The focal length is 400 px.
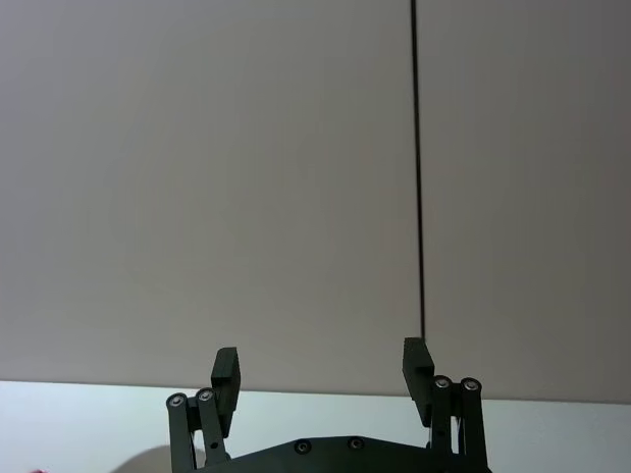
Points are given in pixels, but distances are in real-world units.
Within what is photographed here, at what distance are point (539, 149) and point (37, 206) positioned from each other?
0.465 m

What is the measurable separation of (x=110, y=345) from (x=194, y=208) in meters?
0.221

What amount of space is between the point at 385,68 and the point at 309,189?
0.111 metres

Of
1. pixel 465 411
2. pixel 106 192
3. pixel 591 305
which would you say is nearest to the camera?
pixel 465 411

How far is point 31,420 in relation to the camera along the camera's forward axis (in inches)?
18.20

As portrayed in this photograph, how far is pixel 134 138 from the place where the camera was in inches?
14.00

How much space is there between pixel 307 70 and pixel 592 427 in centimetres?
41.0

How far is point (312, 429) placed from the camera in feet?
1.365

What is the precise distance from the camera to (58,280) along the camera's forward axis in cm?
44.2

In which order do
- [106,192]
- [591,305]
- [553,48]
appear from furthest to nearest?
[106,192]
[591,305]
[553,48]

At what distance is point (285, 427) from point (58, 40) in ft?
1.382

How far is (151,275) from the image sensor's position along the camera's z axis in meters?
0.413

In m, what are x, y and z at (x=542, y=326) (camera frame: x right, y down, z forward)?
(0.204, 0.081, 0.359)

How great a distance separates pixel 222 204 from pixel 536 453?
1.185 ft

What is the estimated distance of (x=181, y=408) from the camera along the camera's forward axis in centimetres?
13.5

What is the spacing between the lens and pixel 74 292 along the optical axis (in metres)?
0.444

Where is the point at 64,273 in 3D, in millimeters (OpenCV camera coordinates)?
(-276, 41, 436)

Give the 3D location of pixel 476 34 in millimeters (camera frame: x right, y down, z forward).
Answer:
(109, -137, 270)

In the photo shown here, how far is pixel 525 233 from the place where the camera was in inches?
12.66

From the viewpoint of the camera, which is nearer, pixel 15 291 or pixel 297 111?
pixel 297 111

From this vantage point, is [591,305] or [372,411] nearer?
[591,305]

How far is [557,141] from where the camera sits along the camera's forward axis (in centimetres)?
28.7
